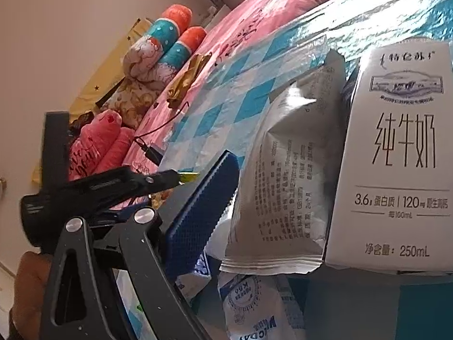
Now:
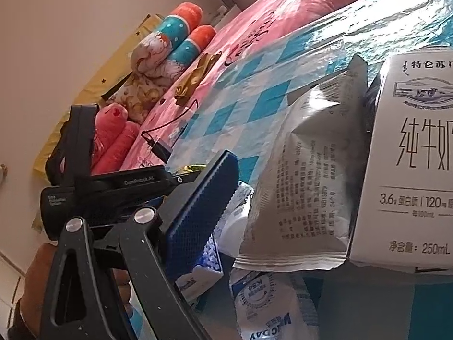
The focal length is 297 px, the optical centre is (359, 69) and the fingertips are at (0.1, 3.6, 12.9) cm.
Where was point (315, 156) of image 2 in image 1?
[292, 156]
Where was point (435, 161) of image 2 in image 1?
[413, 158]
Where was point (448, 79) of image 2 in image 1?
[427, 71]
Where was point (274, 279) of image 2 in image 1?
[259, 281]
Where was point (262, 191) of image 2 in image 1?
[242, 192]
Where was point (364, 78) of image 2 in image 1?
[342, 73]
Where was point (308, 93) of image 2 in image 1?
[287, 90]
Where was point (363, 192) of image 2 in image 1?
[337, 193]
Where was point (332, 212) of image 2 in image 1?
[308, 214]
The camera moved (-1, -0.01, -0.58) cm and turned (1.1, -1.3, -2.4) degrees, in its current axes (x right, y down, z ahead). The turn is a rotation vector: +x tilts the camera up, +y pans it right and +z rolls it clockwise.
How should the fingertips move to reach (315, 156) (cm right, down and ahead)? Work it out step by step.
In image 1: (292, 156)
Lens distortion: too large to triangulate
Depth ≈ 14.9 cm
Right of the camera ≈ -2.3 cm
Down from the camera ≈ 4.5 cm
From the fingertips = (right, down, depth) - fingertips = (-2.3, 4.5, 14.9) - (0.1, 3.6, 12.9) = (-2.4, 0.9, 2.0) cm
Between the fingers? no
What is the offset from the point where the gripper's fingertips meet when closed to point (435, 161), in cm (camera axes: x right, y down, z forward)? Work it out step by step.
In image 1: (413, 158)
Lens distortion: too large to triangulate
Depth ≈ 12.5 cm
Right of the camera ≈ 3.4 cm
Down from the camera ≈ 4.1 cm
From the fingertips = (right, down, depth) - fingertips = (3.4, 4.1, 12.5) - (0.1, 3.6, 12.9) = (3.3, 0.5, -0.4) cm
Between the fingers? maybe
